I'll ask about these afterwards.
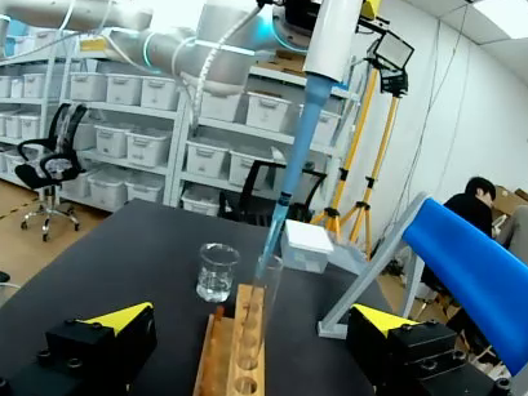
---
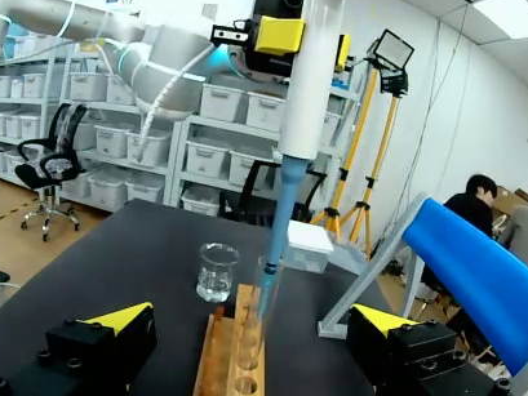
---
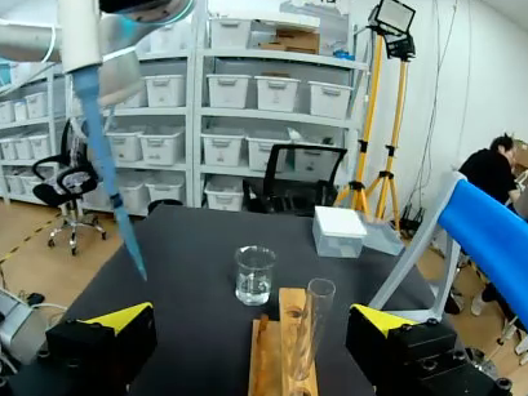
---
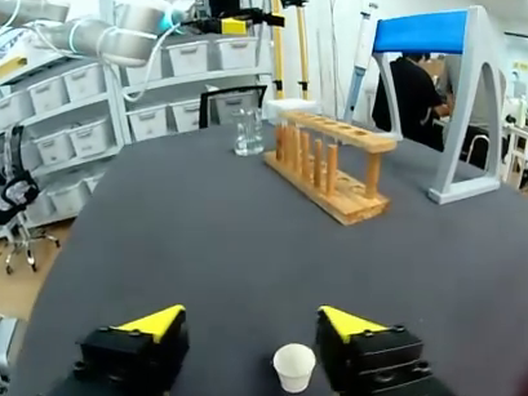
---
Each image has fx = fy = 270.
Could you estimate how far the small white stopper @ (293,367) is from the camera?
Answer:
around 11 centimetres
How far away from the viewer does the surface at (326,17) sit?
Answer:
around 228 centimetres
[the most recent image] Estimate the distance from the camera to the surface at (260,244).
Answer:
around 26 centimetres
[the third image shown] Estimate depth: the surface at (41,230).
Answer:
around 183 centimetres
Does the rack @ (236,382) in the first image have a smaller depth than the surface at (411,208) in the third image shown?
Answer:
yes
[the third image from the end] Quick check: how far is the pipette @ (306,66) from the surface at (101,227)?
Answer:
around 59 centimetres
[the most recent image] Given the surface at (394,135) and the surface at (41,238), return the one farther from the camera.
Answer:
the surface at (41,238)
